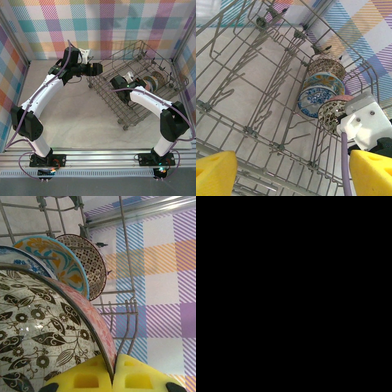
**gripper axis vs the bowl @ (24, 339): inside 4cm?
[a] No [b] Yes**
a

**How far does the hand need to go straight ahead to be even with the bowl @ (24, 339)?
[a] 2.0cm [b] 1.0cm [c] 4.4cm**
c

